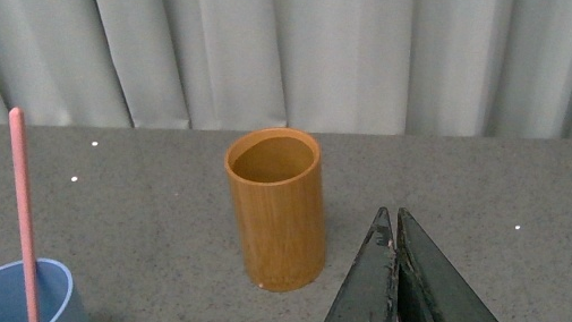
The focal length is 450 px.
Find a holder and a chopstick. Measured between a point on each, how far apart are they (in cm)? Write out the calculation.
Holder: pixel (278, 208), depth ≈ 36.0 cm
Chopstick: pixel (23, 220), depth ≈ 27.0 cm
Gap across the image ≈ 14.2 cm
Depth gap = 36.0 - 27.0 = 9.0 cm
Distance = sqrt(gap across the image^2 + depth gap^2) = sqrt(14.2^2 + 9.0^2) = 16.8 cm
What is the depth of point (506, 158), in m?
0.603
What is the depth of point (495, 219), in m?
0.502
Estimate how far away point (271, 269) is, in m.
0.401
